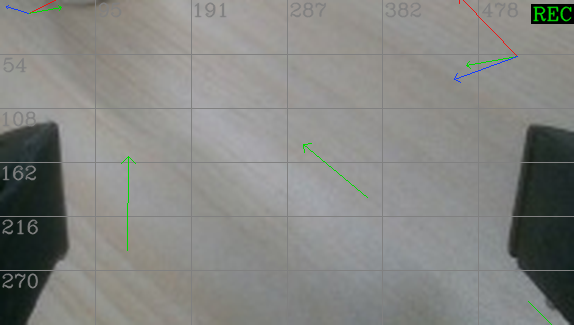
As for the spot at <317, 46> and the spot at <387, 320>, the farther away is the spot at <317, 46>.
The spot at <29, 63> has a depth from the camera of 0.153 m.
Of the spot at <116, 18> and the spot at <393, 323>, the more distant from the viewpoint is the spot at <116, 18>.
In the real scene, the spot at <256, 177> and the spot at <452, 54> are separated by 0.060 m, point to point.
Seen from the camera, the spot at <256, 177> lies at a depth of 0.142 m.
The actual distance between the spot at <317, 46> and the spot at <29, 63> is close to 0.076 m.
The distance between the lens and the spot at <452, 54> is 0.157 m.
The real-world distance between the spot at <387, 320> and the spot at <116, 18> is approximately 0.102 m.
